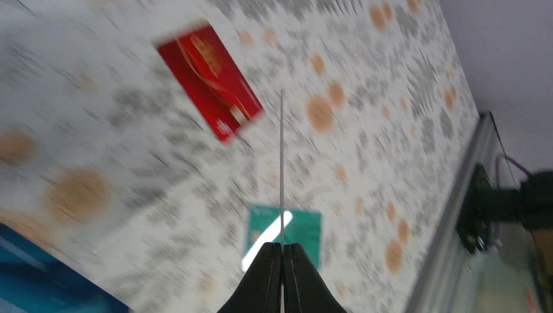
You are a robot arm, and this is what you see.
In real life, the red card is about 3.3 inches long.
